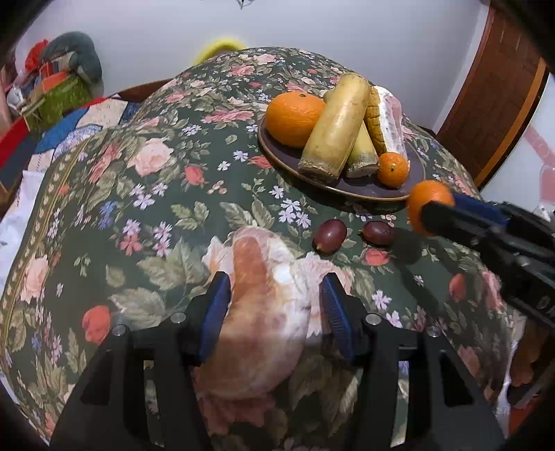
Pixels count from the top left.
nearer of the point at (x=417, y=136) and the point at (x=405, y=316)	The point at (x=405, y=316)
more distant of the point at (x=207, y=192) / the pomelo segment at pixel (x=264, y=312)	The point at (x=207, y=192)
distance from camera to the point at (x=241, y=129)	214 millimetres
